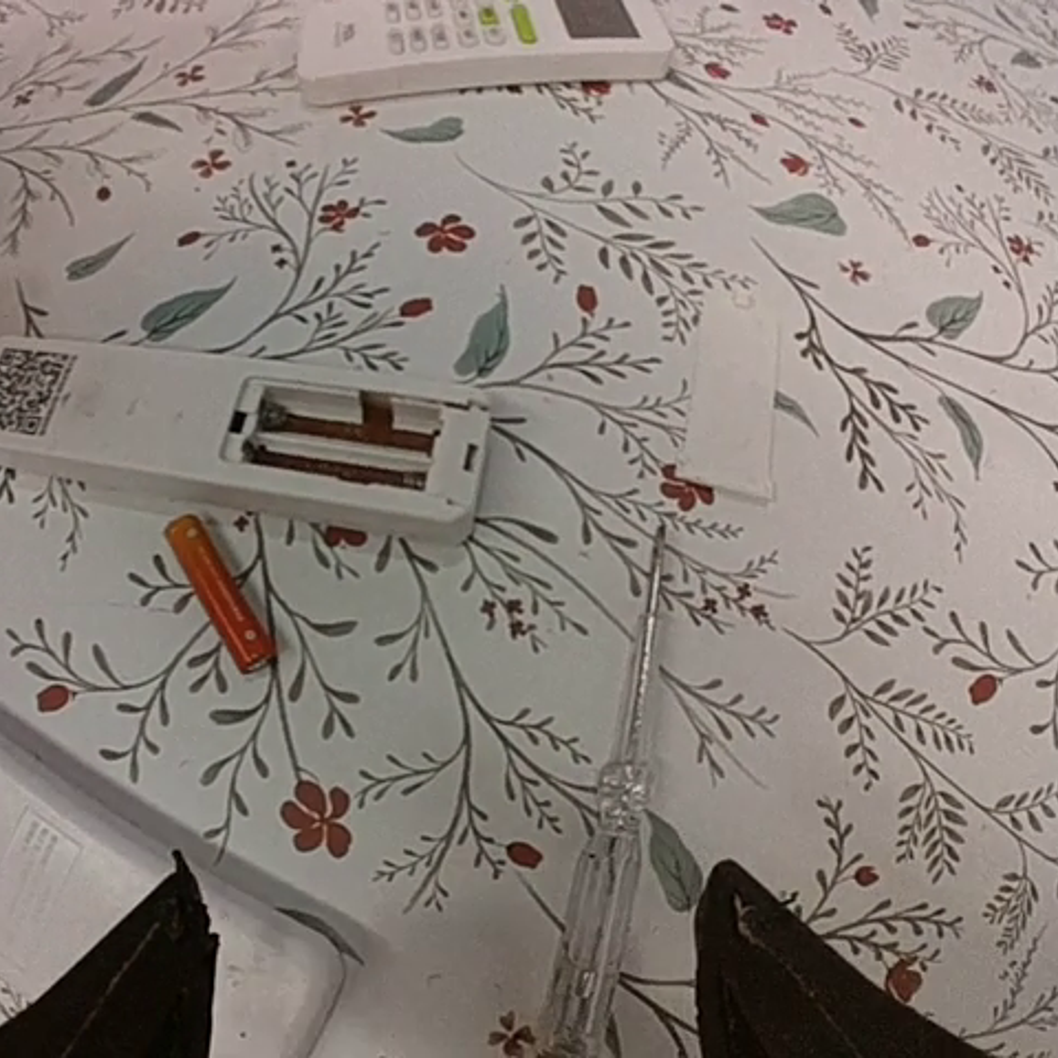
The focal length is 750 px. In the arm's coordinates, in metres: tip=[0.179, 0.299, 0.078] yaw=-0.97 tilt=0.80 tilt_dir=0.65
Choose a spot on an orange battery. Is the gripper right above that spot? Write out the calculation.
Orange battery: pixel (245, 638)
Spot straight below the gripper: (469, 863)
Error right in the image ≈ -0.051 m
Error up in the image ≈ 0.052 m
Image right, in the arm's axes = (cos(yaw), sin(yaw)) = (cos(-0.97), sin(-0.97)) = (0.565, -0.825)
Image up, in the arm's axes = (-sin(yaw), cos(yaw)) = (0.825, 0.565)
Move = error right × image right + error up × image up = -0.051 × (0.565, -0.825) + 0.052 × (0.825, 0.565) = (0.014, 0.071) m
New position = tip + move = (0.179, 0.299) + (0.014, 0.071) = (0.193, 0.370) m
Length of the move = √(0.014² + 0.071²) = 0.072 m
Lined up (within 0.02 m)? 0.072 ≥ 0.02, so no
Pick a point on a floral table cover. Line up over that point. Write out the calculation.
Floral table cover: pixel (902, 706)
Spot straight below the gripper: (469, 863)
Error right in the image ≈ 0.112 m
Error up in the image ≈ 0.027 m
Image right, in the arm's axes = (cos(yaw), sin(yaw)) = (cos(-0.97), sin(-0.97)) = (0.565, -0.825)
Image up, in the arm's axes = (-sin(yaw), cos(yaw)) = (0.825, 0.565)
Move = error right × image right + error up × image up = 0.112 × (0.565, -0.825) + 0.027 × (0.825, 0.565) = (0.086, -0.077) m
New position = tip + move = (0.179, 0.299) + (0.086, -0.077) = (0.265, 0.222) m
Length of the move = √(0.086² + (-0.077)²) = 0.115 m
Lined up to begin with (within 0.02 m)? 0.115 ≥ 0.02, so no
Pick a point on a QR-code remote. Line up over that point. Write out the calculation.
QR-code remote: pixel (29, 375)
Spot straight below the gripper: (469, 863)
Error right in the image ≈ -0.118 m
Error up in the image ≈ 0.122 m
Image right, in the arm's axes = (cos(yaw), sin(yaw)) = (cos(-0.97), sin(-0.97)) = (0.565, -0.825)
Image up, in the arm's axes = (-sin(yaw), cos(yaw)) = (0.825, 0.565)
Move = error right × image right + error up × image up = -0.118 × (0.565, -0.825) + 0.122 × (0.825, 0.565) = (0.034, 0.166) m
New position = tip + move = (0.179, 0.299) + (0.034, 0.166) = (0.213, 0.465) m
Length of the move = √(0.034² + 0.166²) = 0.169 m
Lined up to begin with (within 0.02 m)? 0.169 ≥ 0.02, so no
